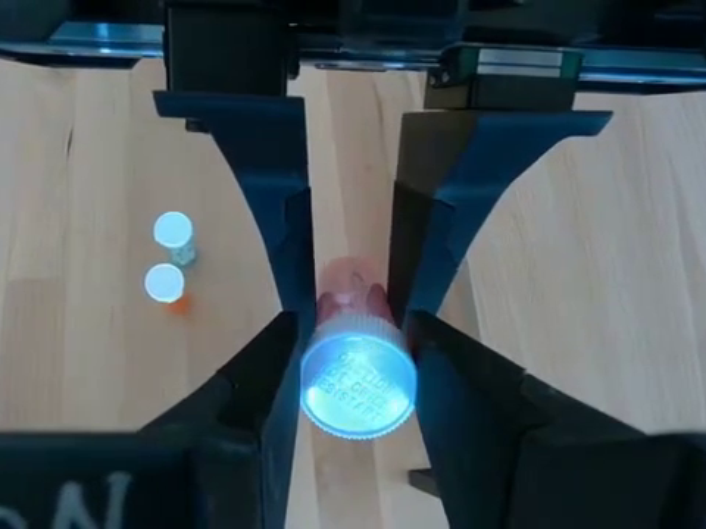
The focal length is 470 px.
the white cap at (x=163, y=281) broader than 0.47 inches
Write 1 for yes and 0 for no.
1
Tell me the distance from the camera to the white cap at (x=163, y=281). Reply in plain English.
The white cap at (x=163, y=281) sits 13.0 inches from the camera.
